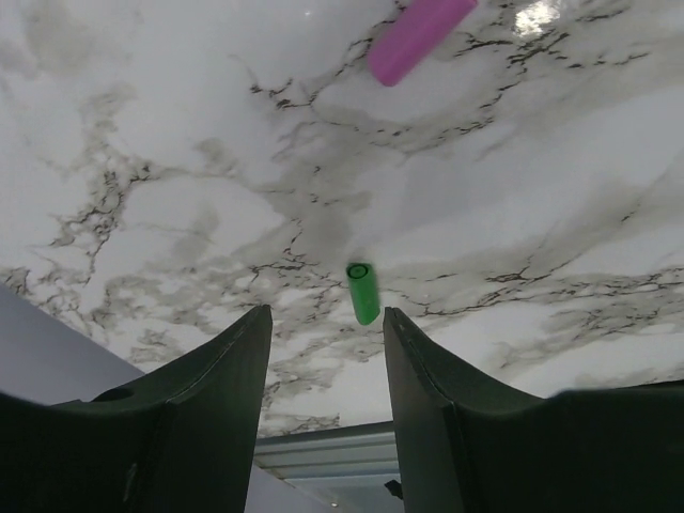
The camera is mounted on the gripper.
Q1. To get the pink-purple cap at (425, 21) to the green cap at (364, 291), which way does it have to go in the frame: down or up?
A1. down

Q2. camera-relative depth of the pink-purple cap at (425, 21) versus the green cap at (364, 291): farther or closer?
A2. closer

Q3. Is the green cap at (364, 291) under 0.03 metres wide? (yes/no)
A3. Yes.

